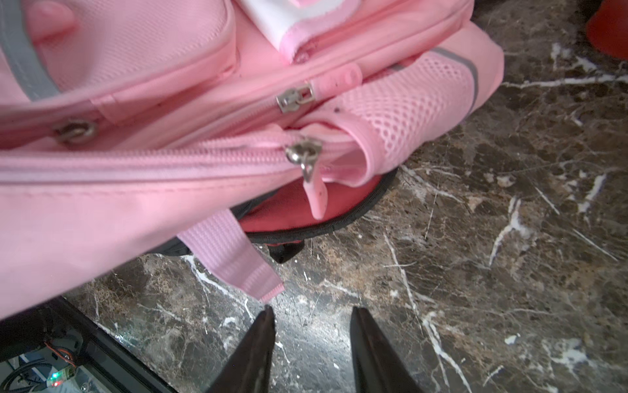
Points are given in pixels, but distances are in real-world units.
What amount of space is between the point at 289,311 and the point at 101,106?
26.0 centimetres

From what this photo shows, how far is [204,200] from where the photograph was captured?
0.082 metres

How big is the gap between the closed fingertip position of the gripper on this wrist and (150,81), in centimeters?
12.1

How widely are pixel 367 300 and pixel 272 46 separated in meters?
0.248

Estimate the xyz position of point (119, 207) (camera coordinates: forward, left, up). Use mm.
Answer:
(75, 65, -4)

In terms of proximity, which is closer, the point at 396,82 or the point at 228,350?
the point at 396,82

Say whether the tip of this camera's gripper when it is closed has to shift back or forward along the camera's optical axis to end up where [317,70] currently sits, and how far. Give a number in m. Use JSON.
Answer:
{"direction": "forward", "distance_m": 0.027}

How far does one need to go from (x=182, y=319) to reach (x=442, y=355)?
1.104 feet

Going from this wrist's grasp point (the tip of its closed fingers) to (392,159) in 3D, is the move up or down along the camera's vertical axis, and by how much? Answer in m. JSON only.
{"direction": "up", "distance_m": 0.065}

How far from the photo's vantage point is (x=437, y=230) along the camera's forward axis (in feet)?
0.800

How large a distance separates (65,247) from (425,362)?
30.2 centimetres

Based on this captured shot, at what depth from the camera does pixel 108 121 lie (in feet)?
0.309

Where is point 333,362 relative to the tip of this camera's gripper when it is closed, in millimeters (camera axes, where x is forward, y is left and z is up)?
(165, -24, -133)

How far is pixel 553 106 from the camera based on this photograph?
0.743 feet

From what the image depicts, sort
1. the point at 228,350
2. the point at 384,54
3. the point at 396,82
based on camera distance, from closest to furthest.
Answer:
the point at 396,82 < the point at 384,54 < the point at 228,350

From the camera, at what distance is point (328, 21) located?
124mm

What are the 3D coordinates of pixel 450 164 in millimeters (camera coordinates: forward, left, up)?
(246, -154, 32)

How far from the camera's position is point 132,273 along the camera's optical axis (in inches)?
13.62

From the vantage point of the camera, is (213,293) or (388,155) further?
(213,293)

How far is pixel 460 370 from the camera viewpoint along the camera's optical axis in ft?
0.750

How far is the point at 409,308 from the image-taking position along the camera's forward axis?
245 millimetres

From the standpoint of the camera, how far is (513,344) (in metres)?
0.219

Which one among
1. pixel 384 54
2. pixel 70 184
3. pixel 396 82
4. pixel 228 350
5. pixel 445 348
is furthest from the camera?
pixel 228 350

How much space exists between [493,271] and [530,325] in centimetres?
5.5

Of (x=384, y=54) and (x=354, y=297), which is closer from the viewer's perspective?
(x=384, y=54)

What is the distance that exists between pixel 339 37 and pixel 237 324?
0.319 m

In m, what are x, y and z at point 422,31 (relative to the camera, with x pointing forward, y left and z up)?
(0.148, -0.075, 0.103)
